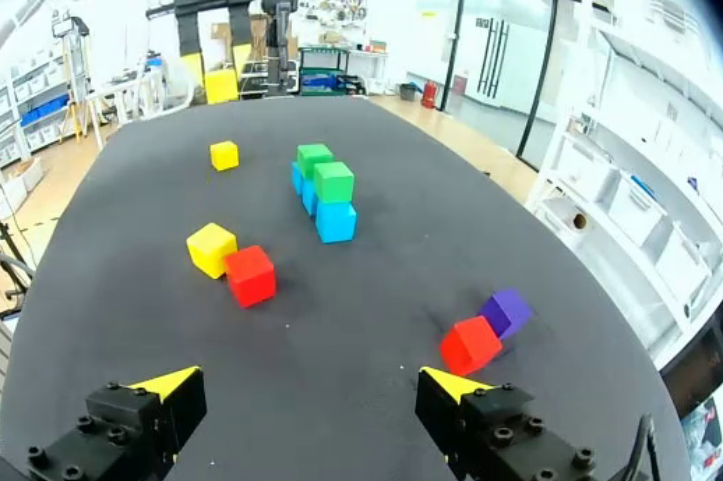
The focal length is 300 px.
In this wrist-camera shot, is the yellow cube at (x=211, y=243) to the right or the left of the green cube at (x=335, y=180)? left
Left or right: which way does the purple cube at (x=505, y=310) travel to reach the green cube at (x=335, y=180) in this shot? left
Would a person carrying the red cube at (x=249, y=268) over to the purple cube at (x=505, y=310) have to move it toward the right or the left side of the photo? right
